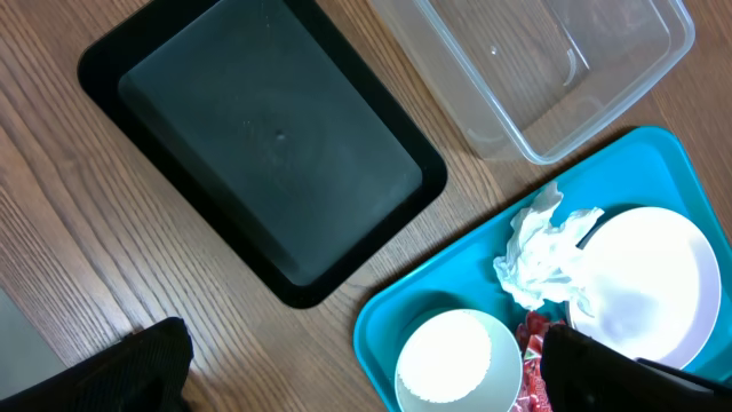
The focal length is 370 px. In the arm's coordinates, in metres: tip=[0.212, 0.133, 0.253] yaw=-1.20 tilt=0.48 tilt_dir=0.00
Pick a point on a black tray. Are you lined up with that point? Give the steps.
Black tray: at (305, 188)
Where the gripper would land: (314, 238)
Offset right in the picture ≈ -0.008 m
Offset up in the picture ≈ 0.047 m
Picture right, in the arm's axes = (cos(yaw), sin(yaw)) = (cos(-1.20), sin(-1.20)) = (0.362, -0.932)
Picture up, in the arm's axes = (-sin(yaw), cos(yaw)) = (0.932, 0.362)
Move = offset right · picture right + offset up · picture up = -0.008 · (0.362, -0.932) + 0.047 · (0.932, 0.362) = (0.041, 0.024) m
Goal = tip + move = (0.212, 0.133) + (0.041, 0.024) = (0.253, 0.157) m
Length of the move = √(0.041² + 0.024²) = 0.048 m
Lined up (within 0.02 m)? 0.048 ≥ 0.02, so no
